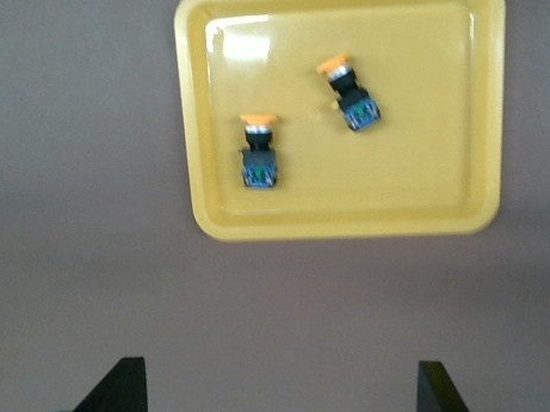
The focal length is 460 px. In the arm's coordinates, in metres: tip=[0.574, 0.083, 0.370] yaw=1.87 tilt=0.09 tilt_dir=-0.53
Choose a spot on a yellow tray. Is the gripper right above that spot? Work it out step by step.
Yellow tray: pixel (433, 129)
Going straight down, the gripper lands at: (324, 198)
Offset right in the picture ≈ 0.120 m
Offset up in the picture ≈ 0.077 m
Picture right, in the arm's axes = (cos(yaw), sin(yaw)) = (cos(1.87), sin(1.87)) = (-0.295, 0.956)
Picture up, in the arm's axes = (-sin(yaw), cos(yaw)) = (-0.956, -0.295)
Move = offset right · picture right + offset up · picture up = 0.120 · (-0.295, 0.956) + 0.077 · (-0.956, -0.295) = (-0.109, 0.092) m
Goal = tip + move = (0.574, 0.083) + (-0.109, 0.092) = (0.465, 0.175) m
Distance to move = √((-0.109)² + 0.092²) = 0.143 m
Lined up (within 0.02 m)? 0.143 ≥ 0.02, so no
